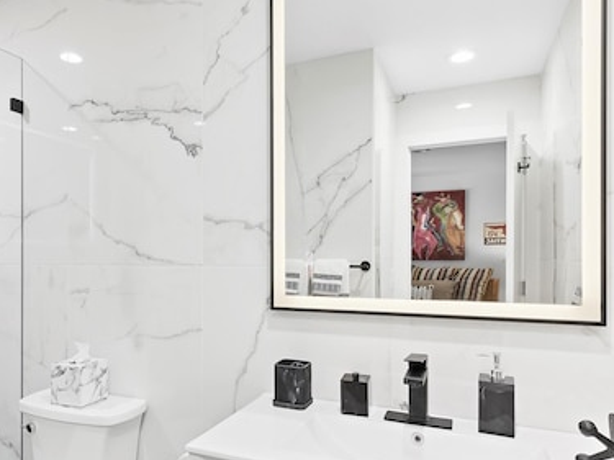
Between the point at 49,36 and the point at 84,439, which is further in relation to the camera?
the point at 49,36

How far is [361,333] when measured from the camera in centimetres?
146

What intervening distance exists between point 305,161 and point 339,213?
0.19 metres

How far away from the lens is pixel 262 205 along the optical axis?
1.58 meters

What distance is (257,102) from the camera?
5.26 feet

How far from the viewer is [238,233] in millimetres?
1601

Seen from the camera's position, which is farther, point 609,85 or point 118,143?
point 118,143

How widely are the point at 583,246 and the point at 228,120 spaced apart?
41.1 inches

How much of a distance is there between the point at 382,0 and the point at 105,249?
122cm

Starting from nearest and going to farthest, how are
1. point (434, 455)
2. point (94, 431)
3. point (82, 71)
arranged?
point (434, 455) < point (94, 431) < point (82, 71)

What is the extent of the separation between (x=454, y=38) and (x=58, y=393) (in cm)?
164

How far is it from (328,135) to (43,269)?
4.07ft

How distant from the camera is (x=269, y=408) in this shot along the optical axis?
138 centimetres

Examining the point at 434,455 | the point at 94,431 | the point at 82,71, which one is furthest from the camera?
the point at 82,71

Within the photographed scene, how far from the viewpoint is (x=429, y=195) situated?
56.8 inches

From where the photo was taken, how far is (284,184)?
1562 mm

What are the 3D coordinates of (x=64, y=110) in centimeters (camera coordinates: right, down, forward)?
(-96, -47, 188)

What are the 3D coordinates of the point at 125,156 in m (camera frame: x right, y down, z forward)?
(-0.67, -0.27, 1.77)

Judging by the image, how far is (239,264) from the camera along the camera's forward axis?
1596mm

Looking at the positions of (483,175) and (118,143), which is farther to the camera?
(118,143)

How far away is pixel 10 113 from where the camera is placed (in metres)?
1.91

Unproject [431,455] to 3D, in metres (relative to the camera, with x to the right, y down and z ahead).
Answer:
(0.29, 0.55, 1.23)

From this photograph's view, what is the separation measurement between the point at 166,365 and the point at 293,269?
0.58 meters
